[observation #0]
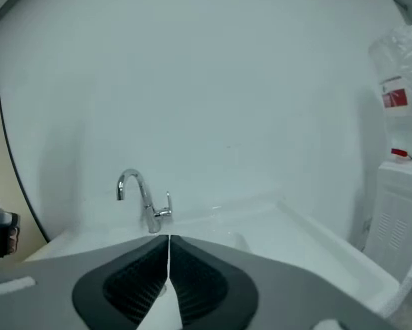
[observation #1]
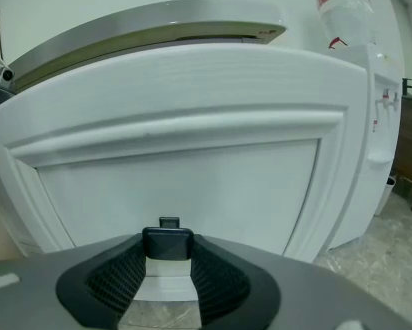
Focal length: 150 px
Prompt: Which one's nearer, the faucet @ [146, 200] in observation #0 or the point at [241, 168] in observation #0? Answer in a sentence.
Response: The faucet @ [146, 200] in observation #0 sits closer.

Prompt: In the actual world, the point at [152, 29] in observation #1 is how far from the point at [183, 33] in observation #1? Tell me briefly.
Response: 56 millimetres or so.

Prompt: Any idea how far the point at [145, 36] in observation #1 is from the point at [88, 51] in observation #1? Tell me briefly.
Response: Best guess: 109 millimetres.

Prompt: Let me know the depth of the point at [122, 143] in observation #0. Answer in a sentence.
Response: It's about 536 millimetres away.

